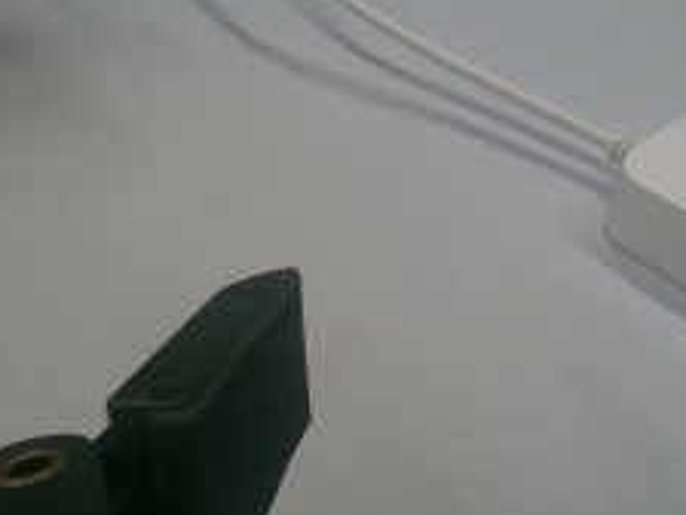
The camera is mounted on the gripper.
If I drew a straight line from point (283,53) to point (684,200), how long would it be?
A. 23.2 cm B. 15.3 cm

A

Find the distance between point (497,114) and point (595,314).
A. 12.9 cm B. 38.0 cm C. 7.5 cm D. 22.1 cm

A

What's the depth to point (497,114)?
A. 20.0 cm B. 48.2 cm C. 31.0 cm

C

Could you check which is nearer to the camera, point (240,482) or point (512,283)?
A. point (240,482) B. point (512,283)

A

What distance is point (684,200) from the camera at?
A. 10.3 cm B. 20.8 cm

B

